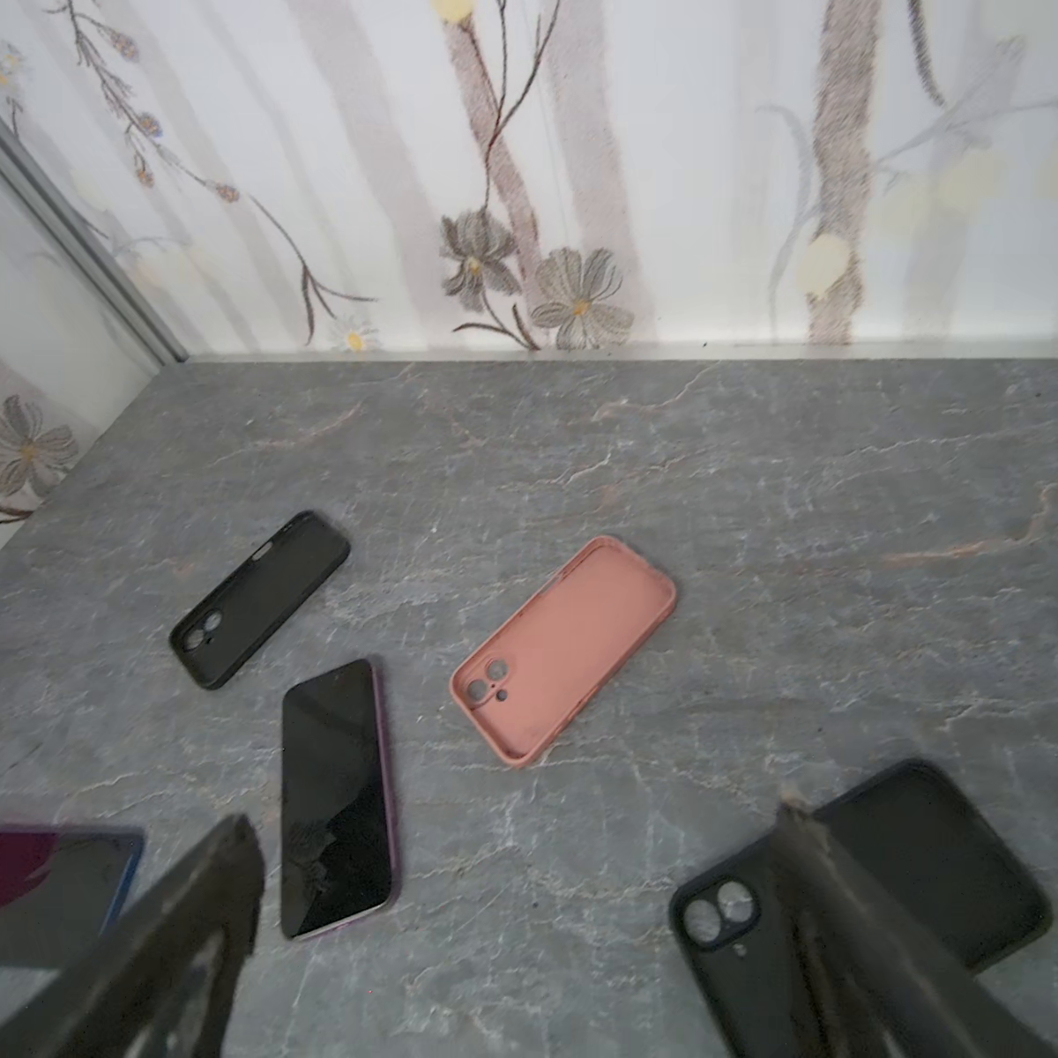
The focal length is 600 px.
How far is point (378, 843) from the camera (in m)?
0.343
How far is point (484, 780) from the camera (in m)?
0.356
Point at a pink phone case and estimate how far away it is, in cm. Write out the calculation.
Location: (577, 629)
Edge pixels: (479, 730), (647, 562)
Size in pixels = sqrt((647 - 479)^2 + (730 - 562)^2) = 238 px
Real size ≈ 15.1 cm
Depth = focal length * real size / size in pixels = 600 * 15.1 / 238 = 38.1 cm
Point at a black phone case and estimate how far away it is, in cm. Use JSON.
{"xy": [266, 589], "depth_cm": 49.5}
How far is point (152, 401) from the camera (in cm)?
75.3
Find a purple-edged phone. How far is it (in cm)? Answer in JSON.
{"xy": [337, 799], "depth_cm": 36.5}
